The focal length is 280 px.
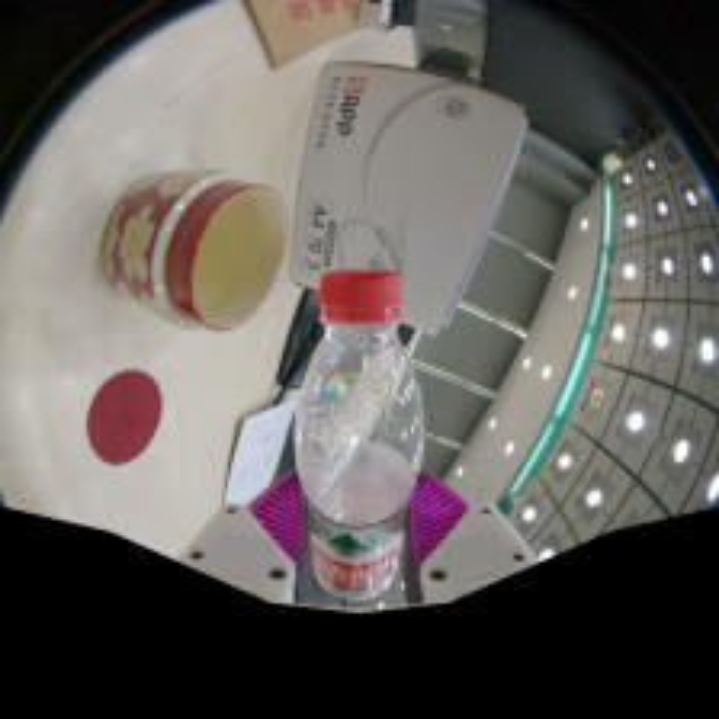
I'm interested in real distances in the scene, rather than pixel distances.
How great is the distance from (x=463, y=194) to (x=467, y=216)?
0.024m

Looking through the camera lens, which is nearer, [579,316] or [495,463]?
[579,316]

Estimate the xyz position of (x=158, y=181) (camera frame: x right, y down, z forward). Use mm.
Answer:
(-111, -97, 96)

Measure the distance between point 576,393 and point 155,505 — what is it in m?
3.455

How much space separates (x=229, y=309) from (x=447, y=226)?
0.229 metres

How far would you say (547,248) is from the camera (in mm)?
3881

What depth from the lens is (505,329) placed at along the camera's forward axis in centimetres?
460.7

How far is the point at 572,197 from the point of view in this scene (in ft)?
9.584

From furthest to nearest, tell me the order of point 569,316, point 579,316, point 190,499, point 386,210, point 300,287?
point 569,316 → point 579,316 → point 300,287 → point 190,499 → point 386,210

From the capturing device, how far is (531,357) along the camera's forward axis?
3994 millimetres

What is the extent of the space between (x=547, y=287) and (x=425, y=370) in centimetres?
281.6

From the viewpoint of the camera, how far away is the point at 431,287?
1.016ft

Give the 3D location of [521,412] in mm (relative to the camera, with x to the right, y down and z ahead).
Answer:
(2389, 812, 3638)

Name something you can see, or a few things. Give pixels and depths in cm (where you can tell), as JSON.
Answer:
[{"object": "red-and-cream paper cup", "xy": [200, 242], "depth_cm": 9.0}, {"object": "clear plastic water bottle", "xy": [361, 444]}, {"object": "red round coaster", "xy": [123, 415]}, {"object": "white table", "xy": [97, 322]}]

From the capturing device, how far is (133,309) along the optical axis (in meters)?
0.146

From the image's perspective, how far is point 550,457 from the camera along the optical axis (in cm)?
246.5

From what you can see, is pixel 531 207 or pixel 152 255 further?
pixel 531 207

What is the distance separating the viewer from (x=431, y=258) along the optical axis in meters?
0.287
